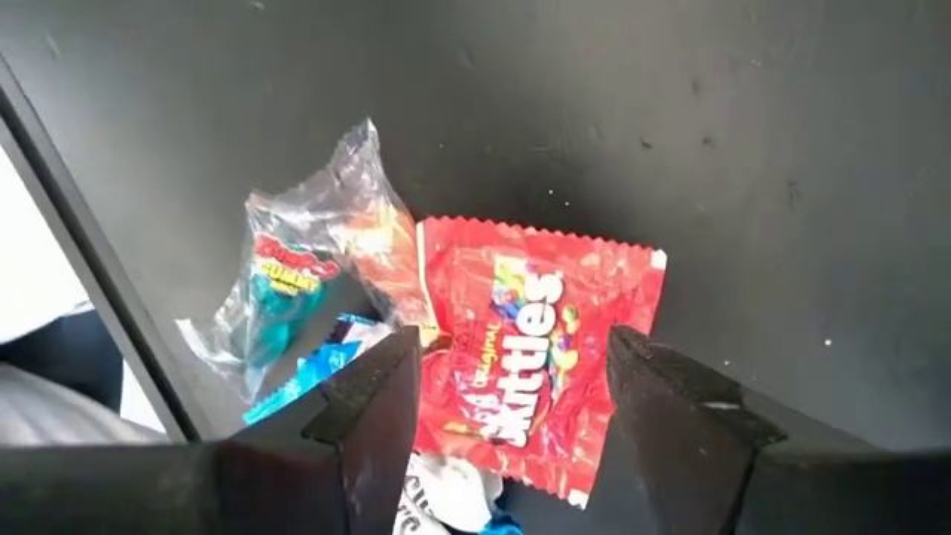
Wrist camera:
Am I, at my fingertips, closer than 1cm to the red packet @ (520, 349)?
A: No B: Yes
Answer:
A
